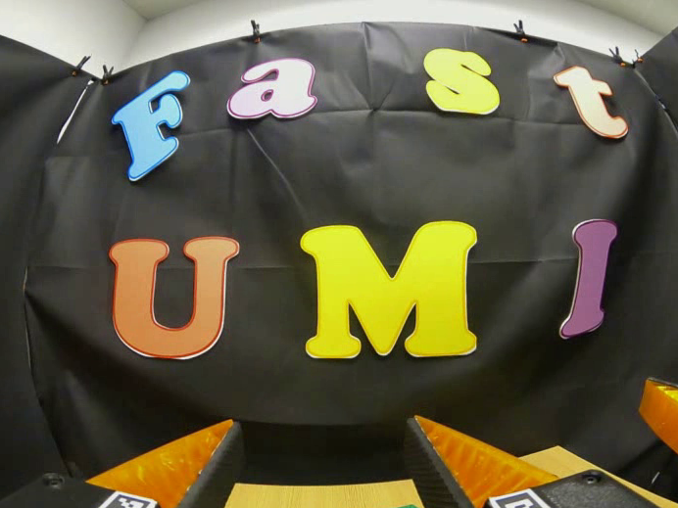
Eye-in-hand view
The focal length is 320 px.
From the camera, how far is the surface at [337, 349]? (Unit: centimetres)
Answer: Roughly 55 cm.
Give me the depth of the surface at [341, 346]. (Unit: centimetres)
Answer: That's 55 cm.
How far off is the surface at [376, 420] from whoever took this picture? (Unit: centimetres)
Answer: Looks like 54 cm.
From where this photo was taken, how far away is the surface at [194, 193]? (Unit: centimetres)
Answer: It's 56 cm away.
Let me know the depth of the surface at [440, 139]. (Unit: centimetres)
Answer: The depth is 61 cm.
Find the distance between the surface at [511, 386] and the camera. (Unit: centimetres)
Answer: Looks like 58 cm.
